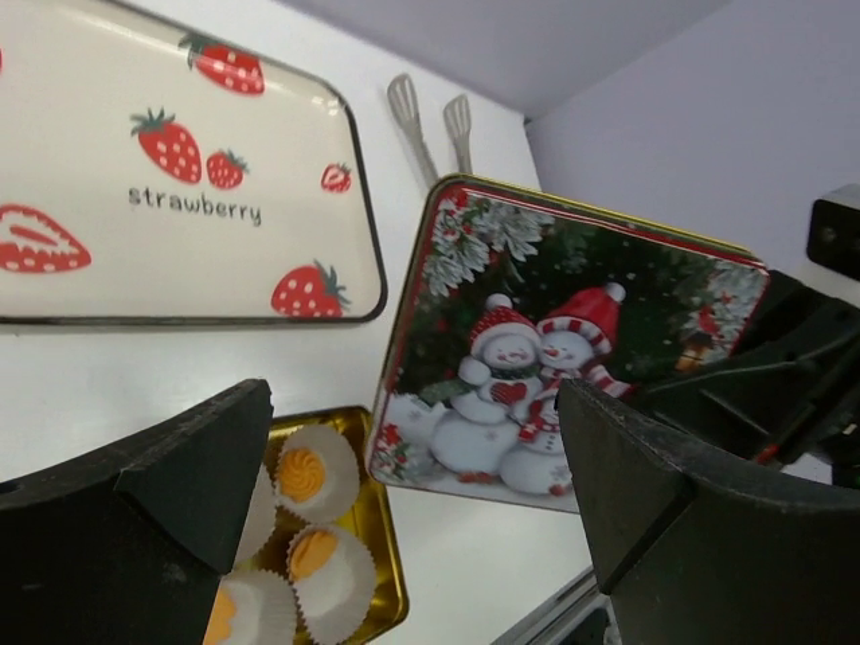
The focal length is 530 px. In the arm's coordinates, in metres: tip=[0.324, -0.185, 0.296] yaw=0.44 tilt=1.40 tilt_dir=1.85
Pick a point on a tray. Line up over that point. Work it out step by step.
Tray: pixel (183, 182)
Going straight down, the gripper lands at: (118, 494)
Gap right in the picture: about -0.012 m (as if seen from straight overhead; perspective puts the point's pixel right of the landing spot)
Gap up in the picture: about 0.241 m
Picture right, in the arm's axes = (cos(yaw), sin(yaw)) = (cos(0.44), sin(0.44)) = (0.905, 0.426)
Picture up, in the arm's axes = (-sin(yaw), cos(yaw)) = (-0.426, 0.905)
Move = gap right * picture right + gap up * picture up = -0.012 * (0.905, 0.426) + 0.241 * (-0.426, 0.905) = (-0.114, 0.213) m
New position = tip + move = (0.324, -0.185) + (-0.114, 0.213) = (0.210, 0.028) m
Length of the move = sqrt((-0.114)^2 + 0.213^2) = 0.242 m
Lined up before moving (within 0.02 m)? 0.242 >= 0.02, so no
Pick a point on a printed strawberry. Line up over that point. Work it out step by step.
Printed strawberry: pixel (168, 144)
Going straight down, the gripper lands at: (118, 494)
Gap right in the picture: about -0.030 m (as if seen from straight overhead; perspective puts the point's pixel right of the landing spot)
Gap up in the picture: about 0.267 m
Picture right, in the arm's axes = (cos(yaw), sin(yaw)) = (cos(0.44), sin(0.44)) = (0.905, 0.426)
Picture up, in the arm's axes = (-sin(yaw), cos(yaw)) = (-0.426, 0.905)
Move = gap right * picture right + gap up * picture up = -0.030 * (0.905, 0.426) + 0.267 * (-0.426, 0.905) = (-0.141, 0.229) m
New position = tip + move = (0.324, -0.185) + (-0.141, 0.229) = (0.183, 0.044) m
Length of the move = sqrt((-0.141)^2 + 0.229^2) = 0.269 m
Lined up before moving (within 0.02 m)? 0.269 >= 0.02, so no
